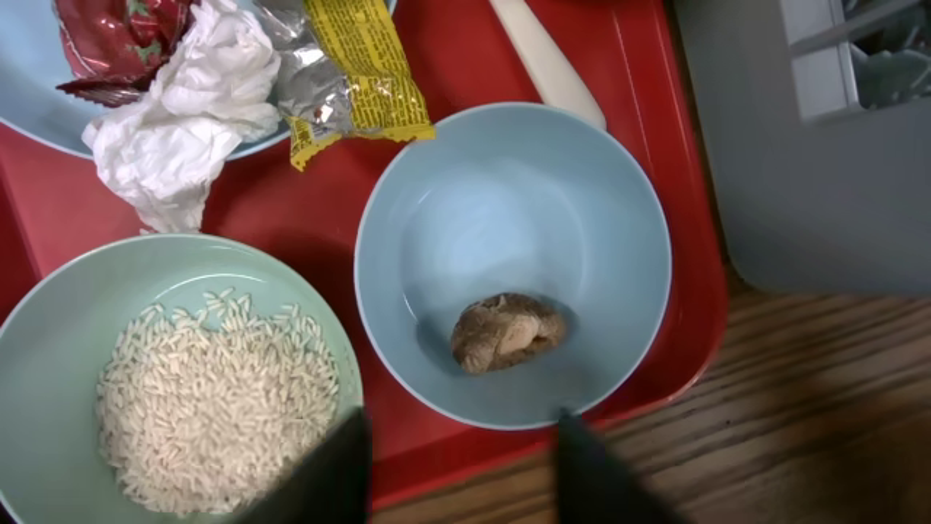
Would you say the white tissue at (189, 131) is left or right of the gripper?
left
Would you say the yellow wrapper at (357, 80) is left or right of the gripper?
left
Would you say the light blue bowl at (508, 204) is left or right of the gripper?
right
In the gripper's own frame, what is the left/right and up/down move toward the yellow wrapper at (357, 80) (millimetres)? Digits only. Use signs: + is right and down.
-35, -58
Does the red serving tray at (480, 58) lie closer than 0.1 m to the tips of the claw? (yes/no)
no
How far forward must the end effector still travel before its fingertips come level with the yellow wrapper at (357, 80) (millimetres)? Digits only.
95
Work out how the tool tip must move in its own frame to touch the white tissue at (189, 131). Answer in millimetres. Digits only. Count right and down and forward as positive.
-97, -41, 98
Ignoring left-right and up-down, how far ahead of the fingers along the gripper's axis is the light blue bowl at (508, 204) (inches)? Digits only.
5.4
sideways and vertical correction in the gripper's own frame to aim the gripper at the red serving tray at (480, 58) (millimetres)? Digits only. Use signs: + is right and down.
7, -62
